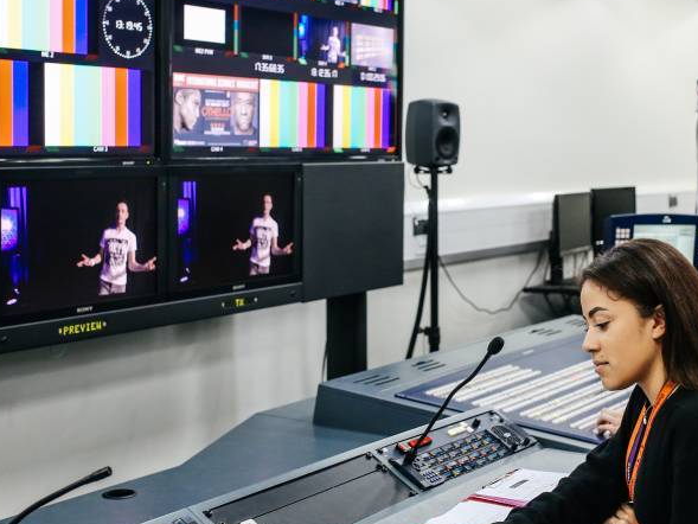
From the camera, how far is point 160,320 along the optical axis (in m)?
2.88

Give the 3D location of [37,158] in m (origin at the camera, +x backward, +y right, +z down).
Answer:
(-2.60, -0.78, -0.26)

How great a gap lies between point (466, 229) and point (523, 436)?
2662 millimetres

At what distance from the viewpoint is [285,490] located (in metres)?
1.86

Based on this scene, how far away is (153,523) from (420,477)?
1.83 feet

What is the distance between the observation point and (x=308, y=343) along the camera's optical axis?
4.09 metres

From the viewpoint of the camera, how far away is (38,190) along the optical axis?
257 cm

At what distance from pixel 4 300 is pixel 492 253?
122 inches

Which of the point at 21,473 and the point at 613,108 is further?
the point at 613,108

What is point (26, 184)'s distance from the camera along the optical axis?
8.37 feet

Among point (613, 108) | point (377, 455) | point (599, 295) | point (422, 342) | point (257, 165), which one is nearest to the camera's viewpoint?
point (599, 295)

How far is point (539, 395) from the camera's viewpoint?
101 inches

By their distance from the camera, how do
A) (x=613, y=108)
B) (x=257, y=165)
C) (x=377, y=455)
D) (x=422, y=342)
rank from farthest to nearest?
1. (x=613, y=108)
2. (x=422, y=342)
3. (x=257, y=165)
4. (x=377, y=455)

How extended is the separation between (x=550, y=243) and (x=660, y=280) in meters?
3.81

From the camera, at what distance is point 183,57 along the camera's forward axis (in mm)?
2892

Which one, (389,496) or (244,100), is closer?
(389,496)

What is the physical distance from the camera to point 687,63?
282 inches

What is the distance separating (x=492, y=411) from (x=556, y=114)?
3.63m

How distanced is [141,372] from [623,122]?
404 cm

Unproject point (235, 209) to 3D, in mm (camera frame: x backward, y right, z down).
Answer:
(-3057, -337, -156)

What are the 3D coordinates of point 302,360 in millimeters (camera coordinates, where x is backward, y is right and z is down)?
(-4068, -183, 395)

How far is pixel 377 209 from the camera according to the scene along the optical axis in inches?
136

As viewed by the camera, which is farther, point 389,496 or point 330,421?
point 330,421
